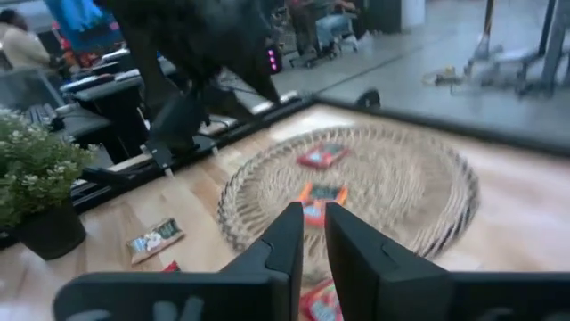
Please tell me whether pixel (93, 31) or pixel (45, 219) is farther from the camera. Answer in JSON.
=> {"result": "pixel (93, 31)"}
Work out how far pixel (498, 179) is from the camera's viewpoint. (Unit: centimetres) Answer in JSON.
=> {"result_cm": 37.7}
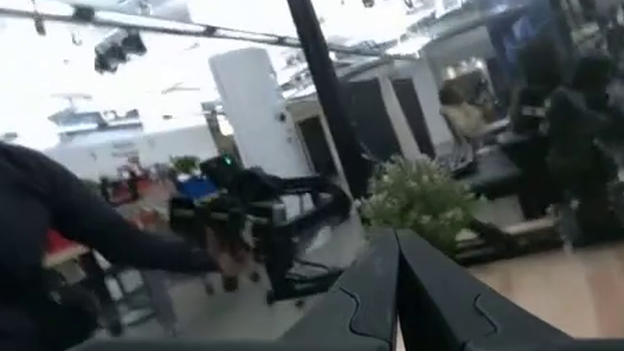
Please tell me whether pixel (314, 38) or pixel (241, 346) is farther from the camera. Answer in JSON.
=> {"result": "pixel (314, 38)"}
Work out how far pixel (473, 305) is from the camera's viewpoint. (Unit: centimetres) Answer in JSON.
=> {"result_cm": 6.6}
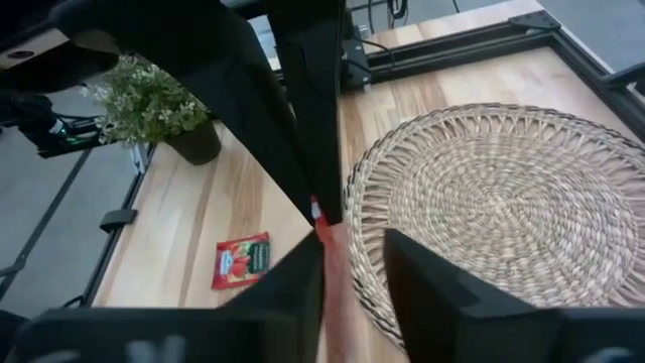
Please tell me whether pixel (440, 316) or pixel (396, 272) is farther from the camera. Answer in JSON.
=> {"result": "pixel (396, 272)"}
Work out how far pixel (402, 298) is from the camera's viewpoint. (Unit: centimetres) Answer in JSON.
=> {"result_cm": 8.7}
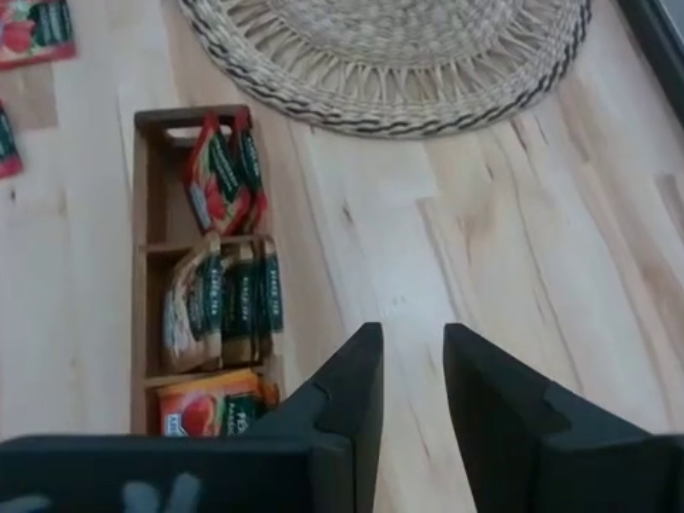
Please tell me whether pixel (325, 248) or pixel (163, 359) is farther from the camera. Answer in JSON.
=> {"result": "pixel (325, 248)"}
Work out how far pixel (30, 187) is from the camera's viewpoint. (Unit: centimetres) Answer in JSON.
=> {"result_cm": 32.9}
